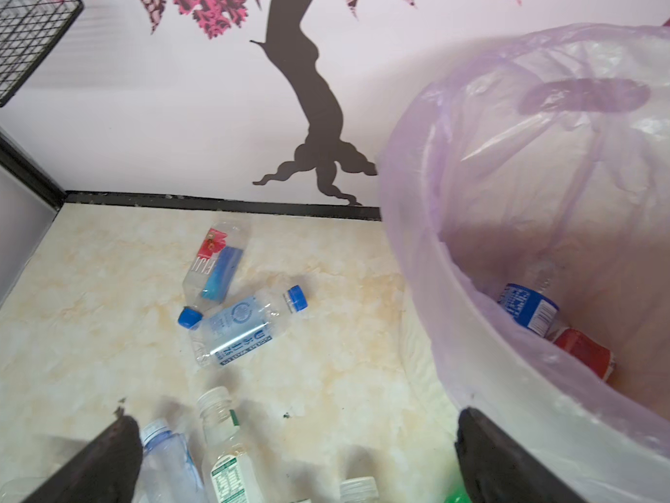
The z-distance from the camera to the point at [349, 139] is 19.3 in.
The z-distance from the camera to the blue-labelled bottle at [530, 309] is 15.4 in.
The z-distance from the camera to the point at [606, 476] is 6.1 in.
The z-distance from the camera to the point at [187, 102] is 17.7 in.
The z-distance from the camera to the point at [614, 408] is 5.6 in.
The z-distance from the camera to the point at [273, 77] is 16.3 in.
